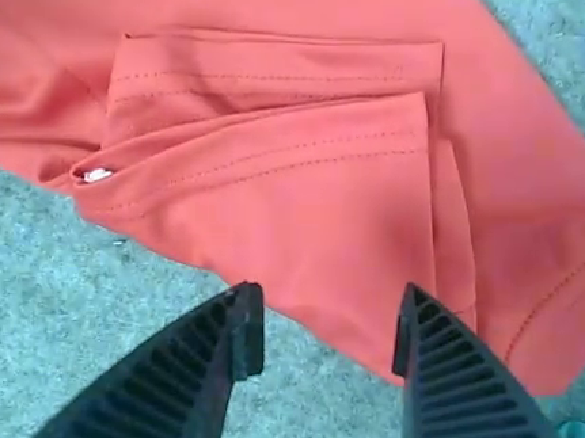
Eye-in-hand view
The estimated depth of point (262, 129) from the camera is 19.2 cm.
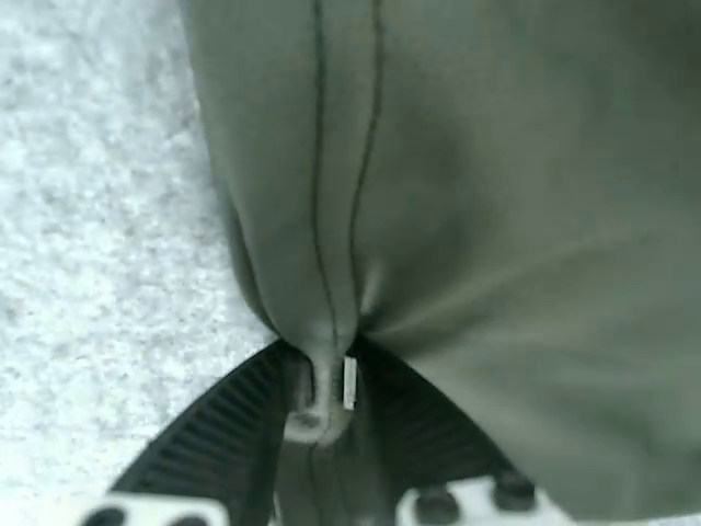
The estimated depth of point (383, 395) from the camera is 10.6 cm.
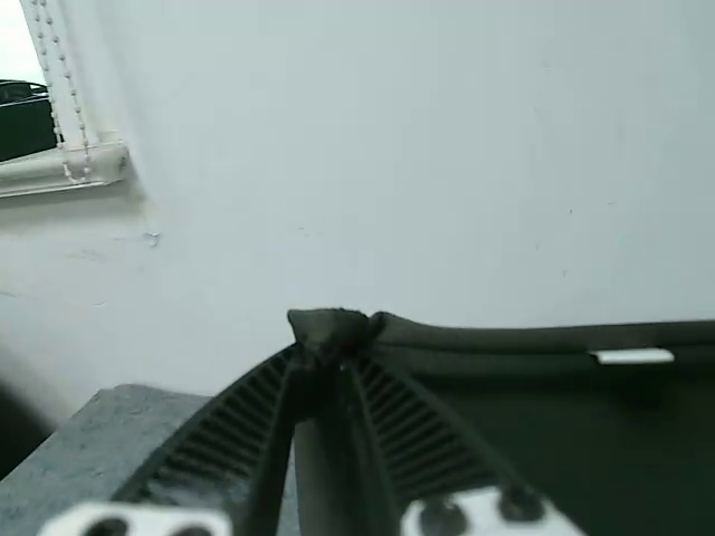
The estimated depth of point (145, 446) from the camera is 49.5 cm.
